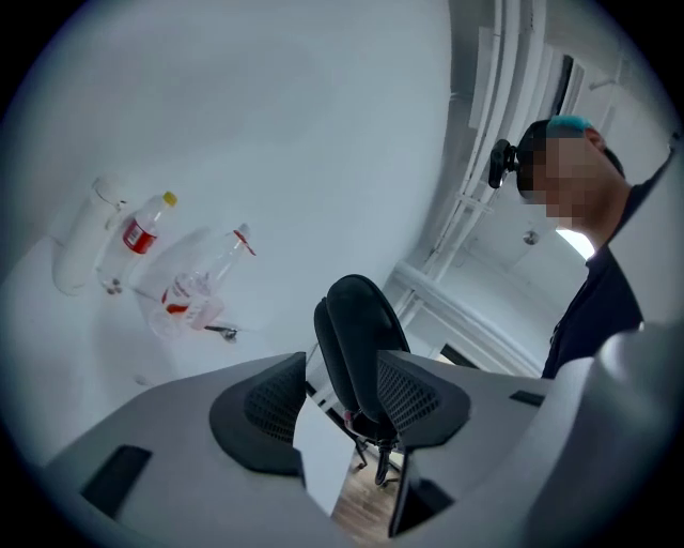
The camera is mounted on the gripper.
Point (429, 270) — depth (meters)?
about 2.173 meters
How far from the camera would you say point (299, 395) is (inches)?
about 3.4 inches
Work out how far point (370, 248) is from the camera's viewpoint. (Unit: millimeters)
about 1131 millimeters
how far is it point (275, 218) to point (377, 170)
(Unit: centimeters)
about 54.6 centimeters
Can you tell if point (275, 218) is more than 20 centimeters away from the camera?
yep
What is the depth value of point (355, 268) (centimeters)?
about 112.4 centimeters
